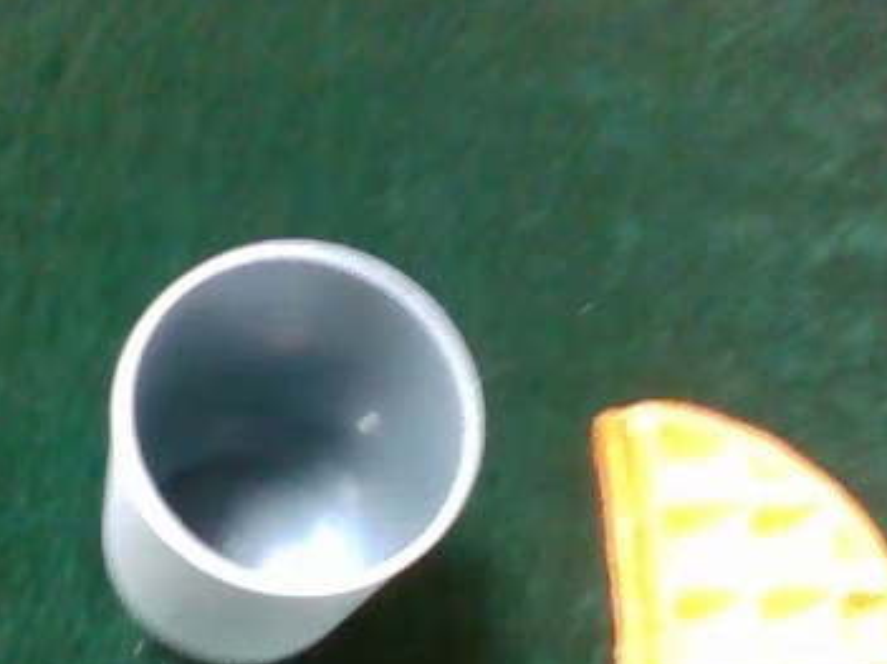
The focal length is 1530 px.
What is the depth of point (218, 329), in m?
0.322
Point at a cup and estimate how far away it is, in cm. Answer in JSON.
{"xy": [296, 405], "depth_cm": 36.9}
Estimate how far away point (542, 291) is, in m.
0.431
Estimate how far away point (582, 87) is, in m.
0.448
